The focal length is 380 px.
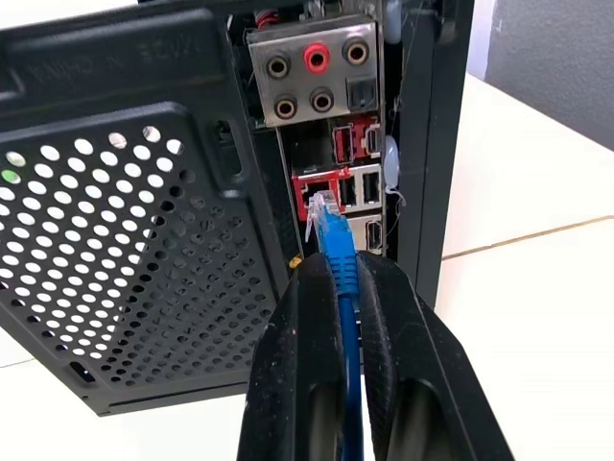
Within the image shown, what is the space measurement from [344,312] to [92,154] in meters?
0.092

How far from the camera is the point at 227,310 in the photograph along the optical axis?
0.171 m

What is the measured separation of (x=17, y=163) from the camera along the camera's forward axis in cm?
11.7

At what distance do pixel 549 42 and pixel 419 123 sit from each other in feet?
1.758

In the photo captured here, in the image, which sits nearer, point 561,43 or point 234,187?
point 234,187

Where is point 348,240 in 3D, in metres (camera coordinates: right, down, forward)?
(0.013, 0.003, 0.102)

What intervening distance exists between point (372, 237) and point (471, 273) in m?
0.127

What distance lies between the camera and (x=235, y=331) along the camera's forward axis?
0.179 metres

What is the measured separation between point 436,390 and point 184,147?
9.9cm

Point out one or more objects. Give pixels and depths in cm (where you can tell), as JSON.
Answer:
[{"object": "blue ethernet cable", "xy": [347, 346]}, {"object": "red-framed port", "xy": [309, 187], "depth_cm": 13.8}]

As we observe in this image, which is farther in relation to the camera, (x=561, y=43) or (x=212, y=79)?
(x=561, y=43)

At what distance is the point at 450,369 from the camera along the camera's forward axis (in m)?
0.061

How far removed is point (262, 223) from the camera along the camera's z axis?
0.467 feet

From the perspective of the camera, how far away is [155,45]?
0.333 ft

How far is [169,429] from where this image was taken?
0.204 metres

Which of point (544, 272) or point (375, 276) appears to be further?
point (544, 272)

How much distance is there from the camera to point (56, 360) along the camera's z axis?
0.179 meters

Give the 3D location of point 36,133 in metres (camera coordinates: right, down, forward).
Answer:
(-0.080, -0.029, 0.112)
